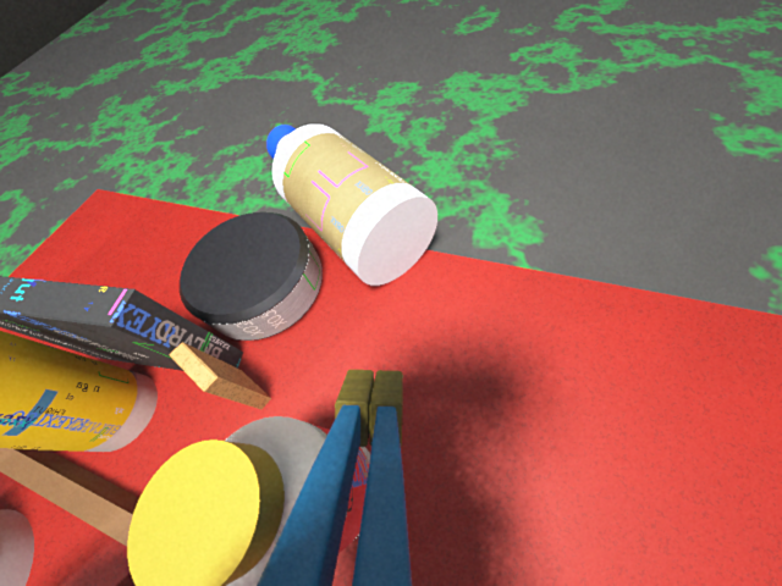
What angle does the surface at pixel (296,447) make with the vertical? about 30 degrees
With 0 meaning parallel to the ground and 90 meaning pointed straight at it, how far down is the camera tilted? about 60 degrees
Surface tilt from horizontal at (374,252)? about 90 degrees
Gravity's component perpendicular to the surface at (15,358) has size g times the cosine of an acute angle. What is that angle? about 90 degrees
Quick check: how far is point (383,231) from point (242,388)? about 10.8 cm
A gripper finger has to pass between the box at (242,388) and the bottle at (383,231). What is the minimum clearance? about 8.3 cm
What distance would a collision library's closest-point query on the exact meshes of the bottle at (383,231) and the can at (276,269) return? about 0.5 cm
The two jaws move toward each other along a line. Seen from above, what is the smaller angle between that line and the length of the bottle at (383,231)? about 48 degrees
